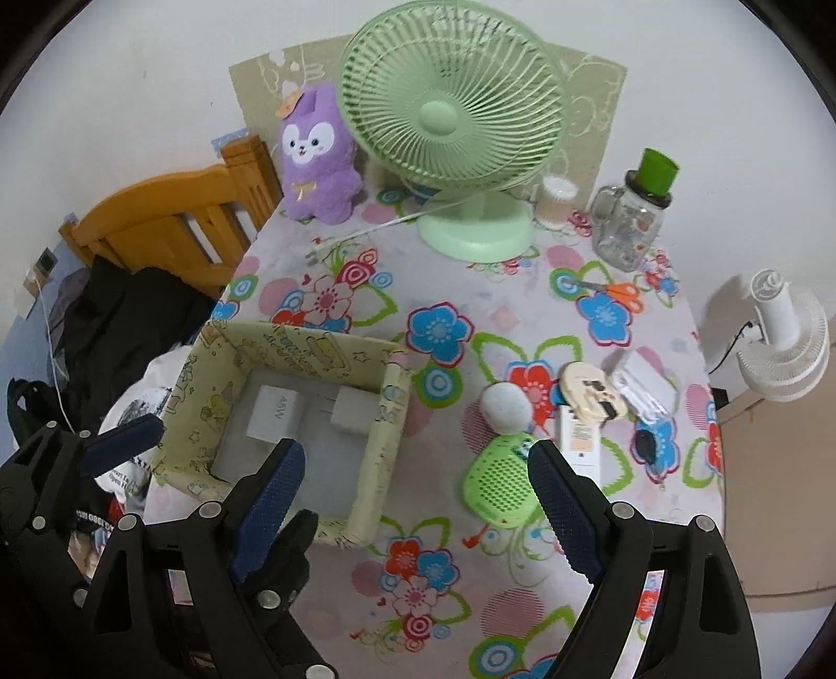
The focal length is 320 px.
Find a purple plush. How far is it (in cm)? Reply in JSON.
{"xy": [316, 157], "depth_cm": 37.4}
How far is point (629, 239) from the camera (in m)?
0.346
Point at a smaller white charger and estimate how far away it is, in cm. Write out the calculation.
Pixel: (356, 413)
Edge pixels: (349, 432), (360, 390)
Size in pixels = √((360 − 349)² + (432 − 390)²) = 43 px
Real size ≈ 4.0 cm
Distance from the camera = focal length × real size ÷ size in pixels = 320 × 4.0 ÷ 43 = 29.8 cm
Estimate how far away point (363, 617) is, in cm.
22.0
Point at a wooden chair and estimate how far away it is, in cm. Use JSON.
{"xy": [173, 225], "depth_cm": 56.2}
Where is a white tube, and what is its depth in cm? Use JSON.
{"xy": [578, 439], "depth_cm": 27.3}
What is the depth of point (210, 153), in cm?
43.7
